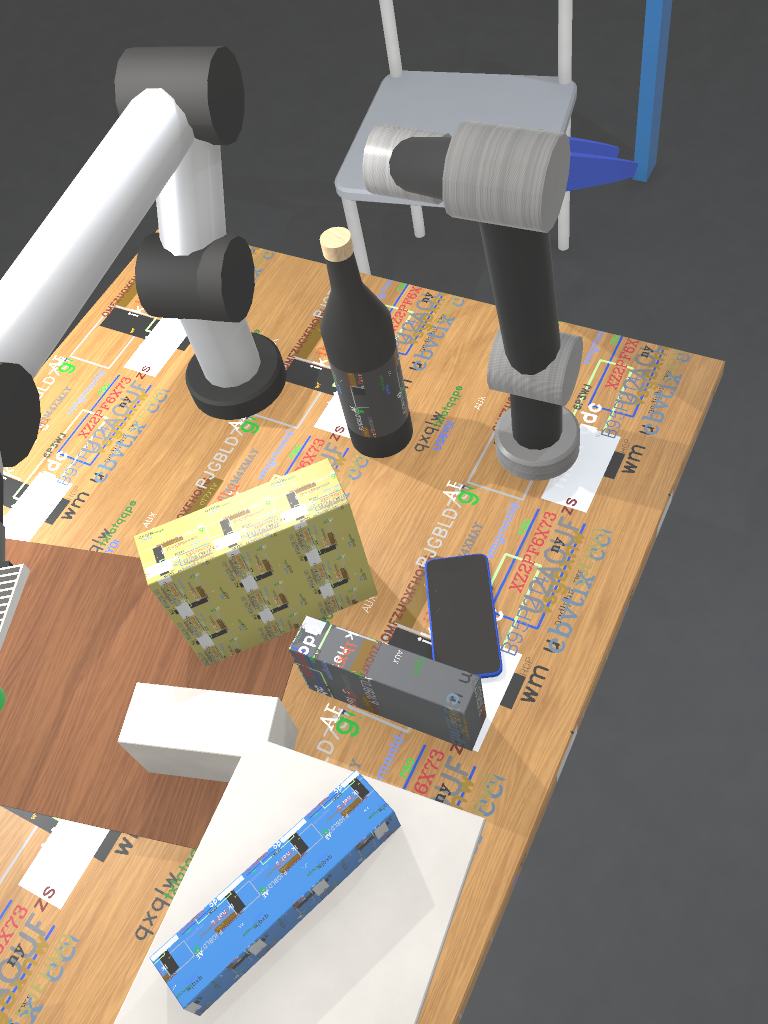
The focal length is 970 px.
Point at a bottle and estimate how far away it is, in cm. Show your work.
Location: (363, 355)
Endpoints: (326, 351), (393, 333)
Span in pixels = √((393 − 326)² + (351 − 333)²) = 69 px
Actual span ≈ 7.2 cm
Distance = focal length × actual span / span in pixels = 970 × 7.2 / 69 = 101.2 cm
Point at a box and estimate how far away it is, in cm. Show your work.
Location: (274, 894)
Endpoints: (171, 989), (378, 795)
Span in pixels = √((378 − 171)² + (989 − 795)²) = 284 px
Actual span ≈ 18.5 cm
Distance = focal length × actual span / span in pixels = 970 × 18.5 / 284 = 63.2 cm
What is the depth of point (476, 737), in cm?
94.0
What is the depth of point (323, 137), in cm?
287.2
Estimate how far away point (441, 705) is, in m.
0.870
